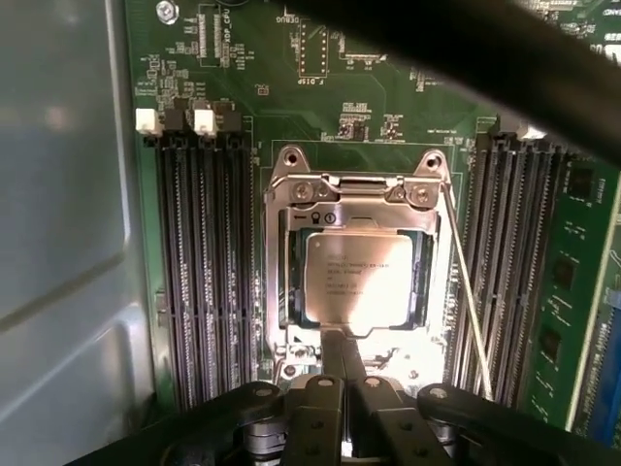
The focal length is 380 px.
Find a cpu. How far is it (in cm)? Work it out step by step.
Location: (354, 280)
Edge pixels: (302, 283), (411, 286)
Size in the image = √((411 − 302)² + (286 − 283)²) = 109 px
True size ≈ 4.4 cm
Depth = focal length × true size / size in the image = 380 × 4.4 / 109 = 15.3 cm
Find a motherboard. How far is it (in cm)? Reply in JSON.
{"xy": [320, 108], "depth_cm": 14.6}
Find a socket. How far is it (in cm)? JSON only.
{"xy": [351, 190], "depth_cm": 14.6}
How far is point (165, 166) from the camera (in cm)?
14.9
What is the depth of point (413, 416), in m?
0.09
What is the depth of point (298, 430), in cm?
8.7
